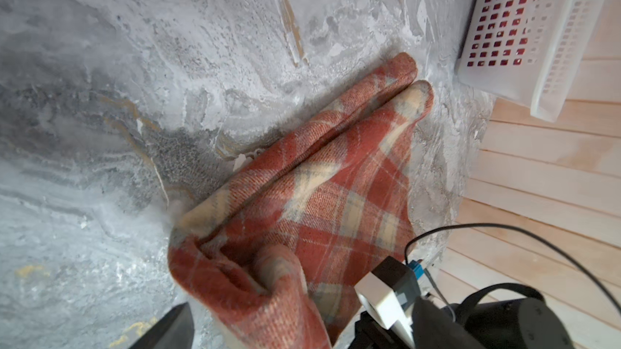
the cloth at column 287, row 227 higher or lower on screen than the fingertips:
higher
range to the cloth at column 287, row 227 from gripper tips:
10.8 cm
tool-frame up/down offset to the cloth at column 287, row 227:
4.1 cm down
